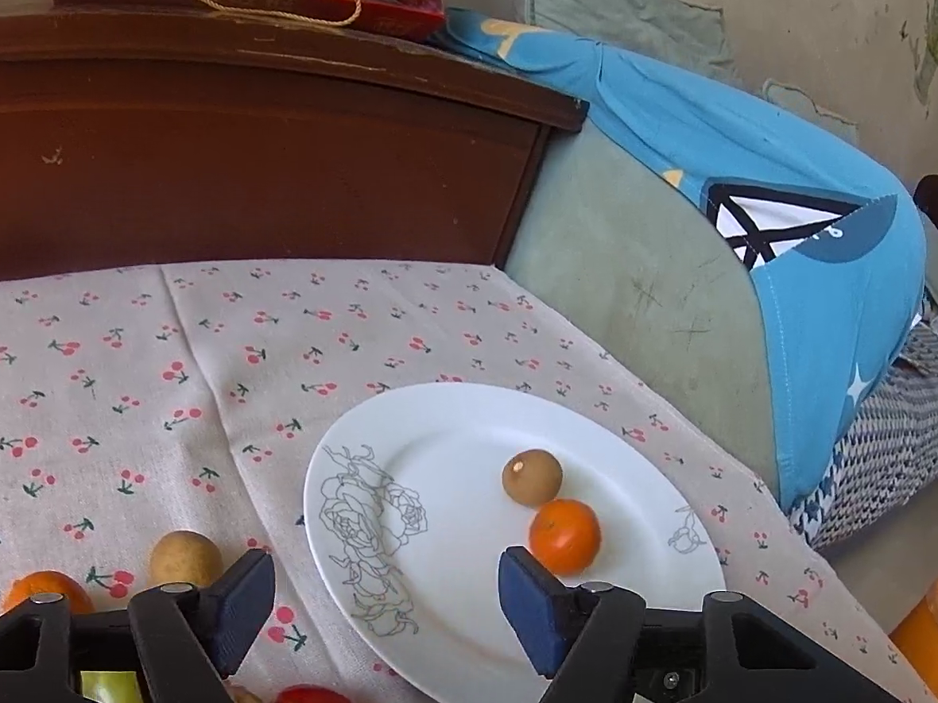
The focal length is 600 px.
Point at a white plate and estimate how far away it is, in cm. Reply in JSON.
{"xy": [467, 423], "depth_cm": 31.3}
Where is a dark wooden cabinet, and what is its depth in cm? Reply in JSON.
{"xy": [230, 154], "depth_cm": 36.3}
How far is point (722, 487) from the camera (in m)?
0.325
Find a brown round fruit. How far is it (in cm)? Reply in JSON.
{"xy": [531, 474], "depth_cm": 27.4}
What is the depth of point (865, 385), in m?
0.281
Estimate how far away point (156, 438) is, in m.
0.250
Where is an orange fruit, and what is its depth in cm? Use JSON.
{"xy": [566, 538], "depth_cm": 23.6}
